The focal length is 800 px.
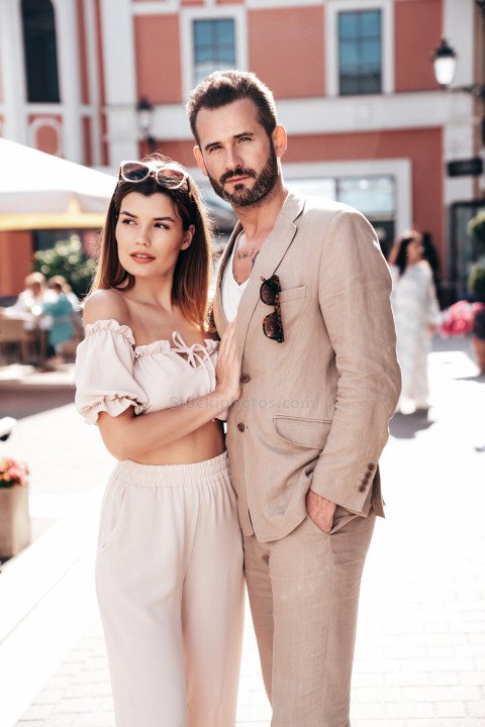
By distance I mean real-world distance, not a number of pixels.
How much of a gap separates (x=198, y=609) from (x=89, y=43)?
20.6 meters

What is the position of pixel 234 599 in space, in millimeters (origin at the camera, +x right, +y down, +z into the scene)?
(-24, 746, 2533)

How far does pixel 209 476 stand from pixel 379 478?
1.79 feet

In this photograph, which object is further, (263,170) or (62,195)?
(62,195)

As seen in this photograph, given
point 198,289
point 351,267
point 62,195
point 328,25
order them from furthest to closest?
1. point 328,25
2. point 62,195
3. point 198,289
4. point 351,267

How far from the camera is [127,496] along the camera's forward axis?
2.44 metres

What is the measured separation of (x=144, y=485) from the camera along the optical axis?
7.98 feet

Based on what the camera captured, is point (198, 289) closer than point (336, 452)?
No

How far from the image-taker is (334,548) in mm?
2381

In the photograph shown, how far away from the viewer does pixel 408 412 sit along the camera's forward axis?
9297 mm

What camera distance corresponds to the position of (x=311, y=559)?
2.37m

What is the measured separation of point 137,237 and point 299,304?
56 cm

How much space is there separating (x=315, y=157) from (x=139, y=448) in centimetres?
1911

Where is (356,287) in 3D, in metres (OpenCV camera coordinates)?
(0.33, -0.22, 2.30)

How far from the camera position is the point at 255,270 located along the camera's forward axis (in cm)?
245

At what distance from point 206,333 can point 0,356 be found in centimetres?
1254

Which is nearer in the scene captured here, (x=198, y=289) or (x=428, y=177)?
(x=198, y=289)

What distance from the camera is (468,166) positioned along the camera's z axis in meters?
16.6

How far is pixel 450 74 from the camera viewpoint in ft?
39.8

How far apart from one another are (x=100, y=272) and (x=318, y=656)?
138 centimetres

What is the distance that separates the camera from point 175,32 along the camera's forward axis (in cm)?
2033

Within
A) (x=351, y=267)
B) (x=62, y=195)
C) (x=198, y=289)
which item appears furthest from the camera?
(x=62, y=195)

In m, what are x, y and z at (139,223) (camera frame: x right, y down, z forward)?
(-0.32, -0.44, 2.54)
